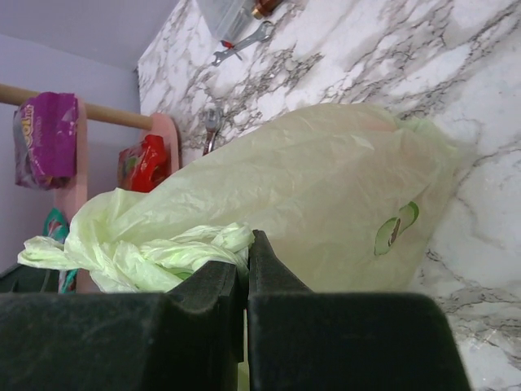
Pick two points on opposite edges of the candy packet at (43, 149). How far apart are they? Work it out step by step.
Real size ≈ 14.5 cm
Opposite edges: (42, 188), (46, 92)
Apparent size = √((46 − 42)² + (188 − 92)²) = 96 px
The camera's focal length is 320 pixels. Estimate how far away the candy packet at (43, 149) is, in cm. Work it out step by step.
Distance = focal length × real size ÷ apparent size = 320 × 14.5 ÷ 96 = 48.3 cm
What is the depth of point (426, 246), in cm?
29.7
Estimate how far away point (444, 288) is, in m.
0.28
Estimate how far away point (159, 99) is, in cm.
74.1
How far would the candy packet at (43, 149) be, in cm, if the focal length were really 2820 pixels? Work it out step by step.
Distance = focal length × real size ÷ apparent size = 2820 × 14.5 ÷ 96 = 425.9 cm
